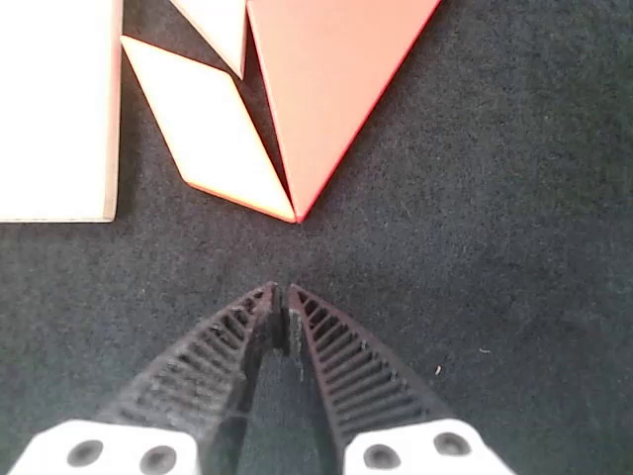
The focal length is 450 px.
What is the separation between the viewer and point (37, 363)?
0.467 ft

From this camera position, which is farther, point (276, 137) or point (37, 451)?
point (276, 137)

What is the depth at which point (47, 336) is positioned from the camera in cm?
14.3

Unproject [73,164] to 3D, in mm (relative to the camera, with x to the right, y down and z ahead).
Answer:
(-73, -20, 139)

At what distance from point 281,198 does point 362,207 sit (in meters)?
0.027

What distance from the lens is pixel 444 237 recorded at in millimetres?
145

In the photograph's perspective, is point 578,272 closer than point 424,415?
No

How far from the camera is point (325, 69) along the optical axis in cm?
13.9

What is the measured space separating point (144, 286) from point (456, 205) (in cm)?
10.3

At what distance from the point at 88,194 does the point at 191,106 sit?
0.042 metres

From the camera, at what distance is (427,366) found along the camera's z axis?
14.4 cm

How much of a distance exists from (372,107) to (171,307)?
0.089 meters

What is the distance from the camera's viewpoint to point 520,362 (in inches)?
5.68

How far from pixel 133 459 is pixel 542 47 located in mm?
159

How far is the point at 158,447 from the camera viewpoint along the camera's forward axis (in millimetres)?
74

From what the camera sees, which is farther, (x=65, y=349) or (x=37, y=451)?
(x=65, y=349)

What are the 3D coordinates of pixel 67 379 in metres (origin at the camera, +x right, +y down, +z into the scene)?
(-0.077, 0.047, 0.142)

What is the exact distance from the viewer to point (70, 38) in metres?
0.141

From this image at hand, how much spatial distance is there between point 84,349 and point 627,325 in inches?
6.81

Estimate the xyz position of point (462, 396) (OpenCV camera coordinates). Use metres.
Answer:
(0.048, 0.053, 0.144)

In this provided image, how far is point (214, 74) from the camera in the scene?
0.138m
